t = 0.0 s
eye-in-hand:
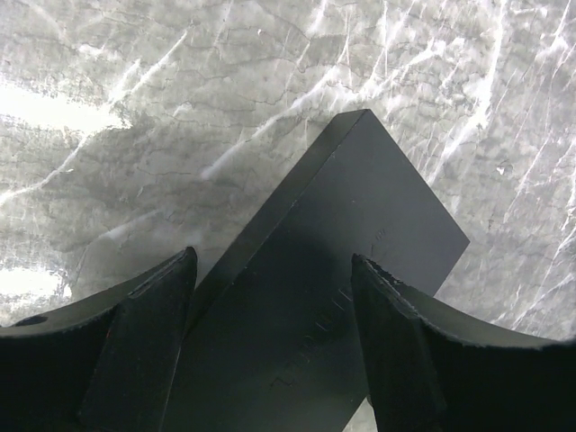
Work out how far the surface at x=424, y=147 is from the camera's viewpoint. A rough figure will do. It's 8 inches away.
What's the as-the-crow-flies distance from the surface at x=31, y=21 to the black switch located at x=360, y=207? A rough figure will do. My estimate is 5 inches.
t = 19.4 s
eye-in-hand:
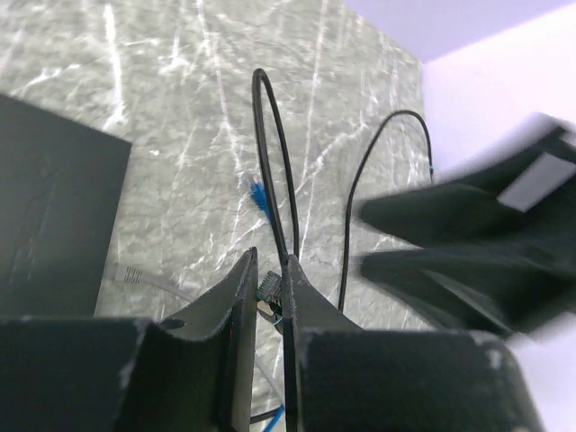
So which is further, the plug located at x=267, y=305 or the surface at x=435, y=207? It would be the surface at x=435, y=207.
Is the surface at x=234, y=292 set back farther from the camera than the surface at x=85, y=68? No
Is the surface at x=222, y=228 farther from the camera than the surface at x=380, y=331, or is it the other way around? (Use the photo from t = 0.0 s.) The surface at x=222, y=228 is the farther one.
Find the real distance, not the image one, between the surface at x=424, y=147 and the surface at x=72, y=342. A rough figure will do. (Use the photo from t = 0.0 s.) The distance is about 8 inches.
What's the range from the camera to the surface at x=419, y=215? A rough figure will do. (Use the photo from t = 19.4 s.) Close to 8 inches.
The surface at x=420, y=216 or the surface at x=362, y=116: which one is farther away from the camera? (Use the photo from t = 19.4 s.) That would be the surface at x=362, y=116.
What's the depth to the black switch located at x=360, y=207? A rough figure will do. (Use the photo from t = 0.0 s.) Roughly 6 inches from the viewpoint.
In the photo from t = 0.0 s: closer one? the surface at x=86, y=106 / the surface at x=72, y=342 Should be the surface at x=72, y=342.
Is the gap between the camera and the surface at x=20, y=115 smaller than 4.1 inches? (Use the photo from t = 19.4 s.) No
